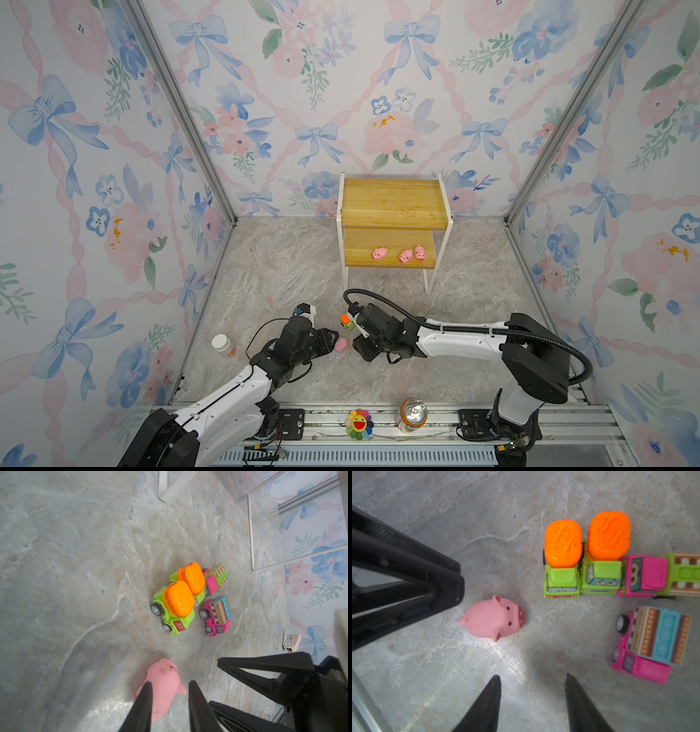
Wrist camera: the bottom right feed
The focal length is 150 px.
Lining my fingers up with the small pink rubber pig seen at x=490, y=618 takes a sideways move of 3 centimetres left.
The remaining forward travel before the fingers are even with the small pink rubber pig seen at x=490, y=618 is 4 centimetres.
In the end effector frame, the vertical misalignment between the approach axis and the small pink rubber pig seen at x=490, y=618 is 2 centimetres up.
